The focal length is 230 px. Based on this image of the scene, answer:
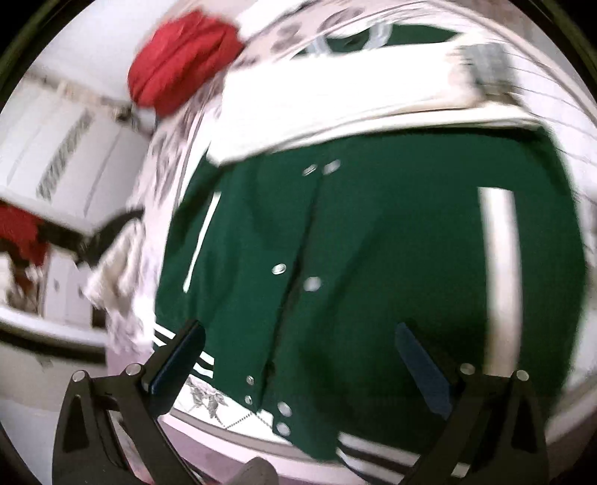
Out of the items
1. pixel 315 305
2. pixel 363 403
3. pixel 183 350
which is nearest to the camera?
pixel 183 350

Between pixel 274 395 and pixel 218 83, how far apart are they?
911mm

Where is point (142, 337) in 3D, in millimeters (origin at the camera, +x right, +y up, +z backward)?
(-321, -172, -362)

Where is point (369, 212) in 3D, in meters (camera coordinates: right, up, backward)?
(0.057, 0.032, -0.177)

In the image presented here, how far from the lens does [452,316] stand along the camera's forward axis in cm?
12.5

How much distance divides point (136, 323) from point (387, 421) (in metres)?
0.51

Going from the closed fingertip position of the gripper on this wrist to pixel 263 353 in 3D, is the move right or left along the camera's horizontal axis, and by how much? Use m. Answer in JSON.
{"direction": "left", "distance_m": 0.033}

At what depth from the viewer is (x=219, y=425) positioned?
0.20 meters

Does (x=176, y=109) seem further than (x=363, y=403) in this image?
Yes

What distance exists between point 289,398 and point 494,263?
190 mm

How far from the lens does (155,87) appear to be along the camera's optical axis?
638 mm

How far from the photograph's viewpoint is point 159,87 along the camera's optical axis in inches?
25.34

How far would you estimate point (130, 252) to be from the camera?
20.47 inches

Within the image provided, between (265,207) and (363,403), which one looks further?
(265,207)

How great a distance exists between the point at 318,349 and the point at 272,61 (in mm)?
632

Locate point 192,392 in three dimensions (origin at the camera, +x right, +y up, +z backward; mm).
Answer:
(-146, -190, -243)

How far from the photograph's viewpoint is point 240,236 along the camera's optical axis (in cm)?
24.7

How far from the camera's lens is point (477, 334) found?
0.11 meters

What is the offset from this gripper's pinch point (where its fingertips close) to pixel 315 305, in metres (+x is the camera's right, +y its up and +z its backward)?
(0.013, -0.007, -0.048)

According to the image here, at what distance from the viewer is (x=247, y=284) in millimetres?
224

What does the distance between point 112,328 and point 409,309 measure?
0.81 meters

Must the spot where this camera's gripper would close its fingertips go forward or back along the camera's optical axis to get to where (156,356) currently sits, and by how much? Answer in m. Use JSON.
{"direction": "back", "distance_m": 0.059}

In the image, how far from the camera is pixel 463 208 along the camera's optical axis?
13.8 cm

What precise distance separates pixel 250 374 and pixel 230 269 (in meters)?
0.11

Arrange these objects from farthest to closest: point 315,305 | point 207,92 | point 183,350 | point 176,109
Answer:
point 176,109 > point 207,92 > point 315,305 > point 183,350

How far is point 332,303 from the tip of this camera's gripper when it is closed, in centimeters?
4.9
